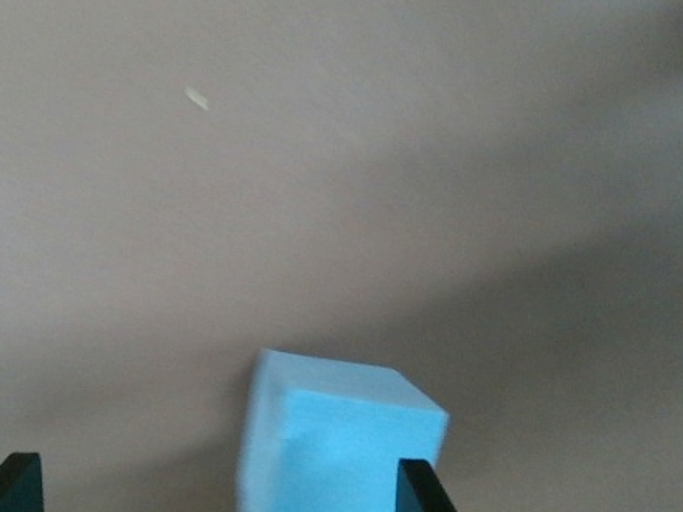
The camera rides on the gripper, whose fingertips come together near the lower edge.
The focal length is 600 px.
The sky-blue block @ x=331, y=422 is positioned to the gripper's right.
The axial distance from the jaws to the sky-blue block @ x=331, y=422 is 33 mm.
